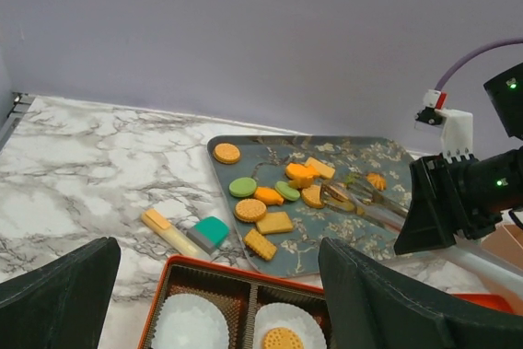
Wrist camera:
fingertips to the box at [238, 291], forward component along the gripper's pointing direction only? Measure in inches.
The box at [238, 291]: 4.6 inches.
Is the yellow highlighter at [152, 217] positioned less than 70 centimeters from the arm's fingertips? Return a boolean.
True
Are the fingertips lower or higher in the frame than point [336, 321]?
The fingertips are higher in the frame.
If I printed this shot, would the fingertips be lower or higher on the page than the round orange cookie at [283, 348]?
In the shot, the fingertips appear higher than the round orange cookie at [283, 348].
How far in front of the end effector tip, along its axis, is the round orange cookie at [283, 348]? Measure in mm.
54 millimeters ahead.
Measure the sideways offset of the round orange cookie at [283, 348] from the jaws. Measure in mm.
63 millimeters right, approximately.
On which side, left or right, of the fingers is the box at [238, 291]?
Right, as far as I can tell.
